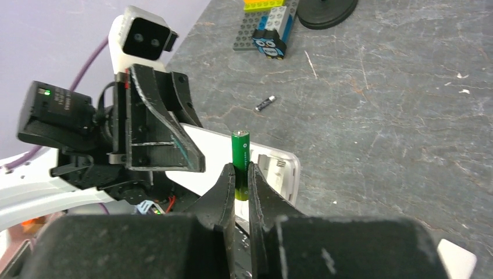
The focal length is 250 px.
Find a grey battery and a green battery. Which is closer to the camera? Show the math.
Grey battery: at (265, 103), depth ≈ 47.7 cm
Green battery: at (240, 152), depth ≈ 13.7 cm
Compare the depths: 13.7 < 47.7
Closer: green battery
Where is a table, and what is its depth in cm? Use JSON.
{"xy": [378, 116], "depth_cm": 38.3}
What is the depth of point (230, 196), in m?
0.095
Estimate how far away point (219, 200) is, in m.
0.089
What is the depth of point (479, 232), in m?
0.290
